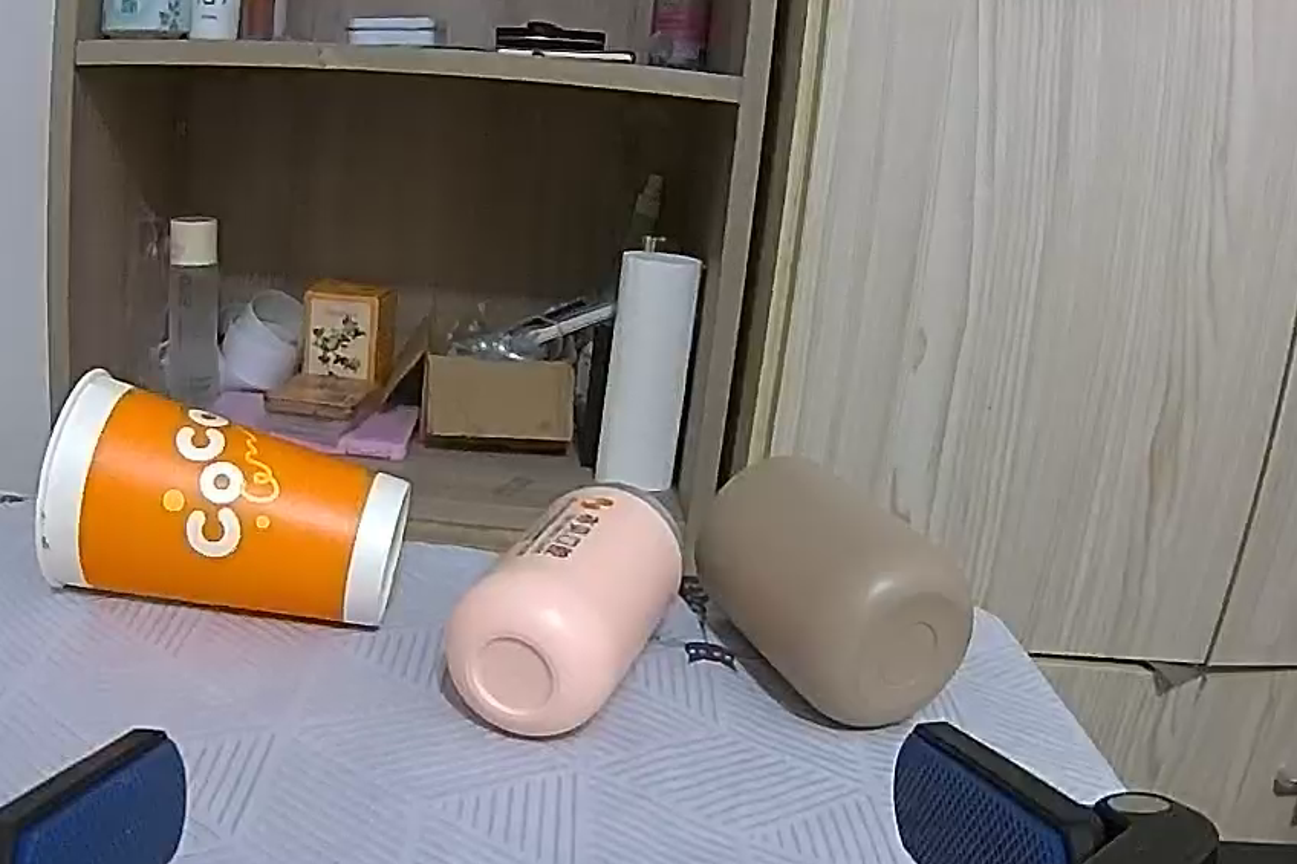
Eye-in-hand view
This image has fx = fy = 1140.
1. Suppose a coordinate system puts the pink bottle @ <554, 626> at a lower x than the tan bottle @ <852, 606>. Toward which image side, right or left, does x increase?
right
2. If the robot clears objects from left to right in the image, which does it pick first, the pink bottle @ <554, 626> or the orange cup?
the orange cup
3. To make space for a caption beside the orange cup, away from the tan bottle @ <852, 606>, should the image be padded on the right or left edge?
left
